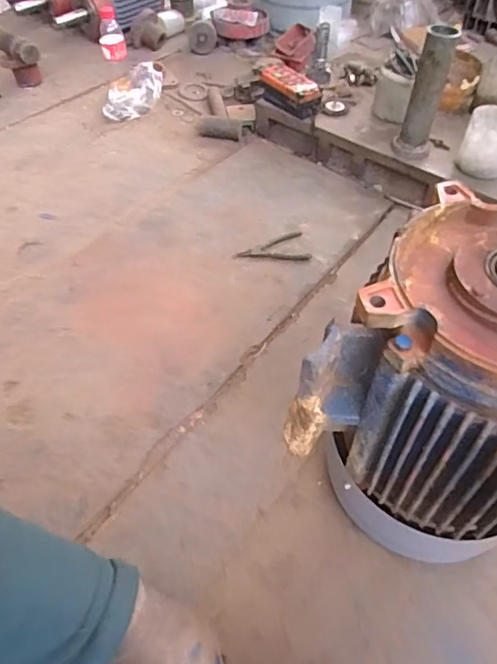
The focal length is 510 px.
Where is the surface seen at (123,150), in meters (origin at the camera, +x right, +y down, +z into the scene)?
(-0.302, -0.437, 1.206)

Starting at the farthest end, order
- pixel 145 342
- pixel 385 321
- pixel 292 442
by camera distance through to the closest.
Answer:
pixel 145 342 → pixel 292 442 → pixel 385 321

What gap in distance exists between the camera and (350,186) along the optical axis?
1.15 meters

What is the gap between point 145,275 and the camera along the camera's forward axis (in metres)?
0.94

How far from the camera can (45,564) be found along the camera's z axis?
334mm

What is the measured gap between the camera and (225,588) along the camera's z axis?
2.039 ft

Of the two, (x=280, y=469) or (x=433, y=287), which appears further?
(x=280, y=469)

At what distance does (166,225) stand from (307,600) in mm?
720

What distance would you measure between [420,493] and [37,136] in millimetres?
1192

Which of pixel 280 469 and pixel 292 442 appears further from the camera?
pixel 280 469

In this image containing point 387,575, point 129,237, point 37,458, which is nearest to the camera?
point 387,575

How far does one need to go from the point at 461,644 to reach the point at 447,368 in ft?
1.29

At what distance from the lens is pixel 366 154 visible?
1.12 m

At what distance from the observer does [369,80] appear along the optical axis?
1285mm

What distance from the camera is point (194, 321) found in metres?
0.86

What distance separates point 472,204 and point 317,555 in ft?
1.49

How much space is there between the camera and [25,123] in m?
1.27

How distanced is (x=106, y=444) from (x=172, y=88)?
1083 mm

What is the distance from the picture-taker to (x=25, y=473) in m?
0.70

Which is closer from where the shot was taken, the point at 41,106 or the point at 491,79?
the point at 491,79

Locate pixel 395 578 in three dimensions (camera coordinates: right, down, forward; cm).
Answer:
(18.1, 30.0, 64.1)

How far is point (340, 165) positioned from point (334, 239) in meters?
0.29

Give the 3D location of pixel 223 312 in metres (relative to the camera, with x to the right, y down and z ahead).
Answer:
(-0.043, -0.035, 0.874)
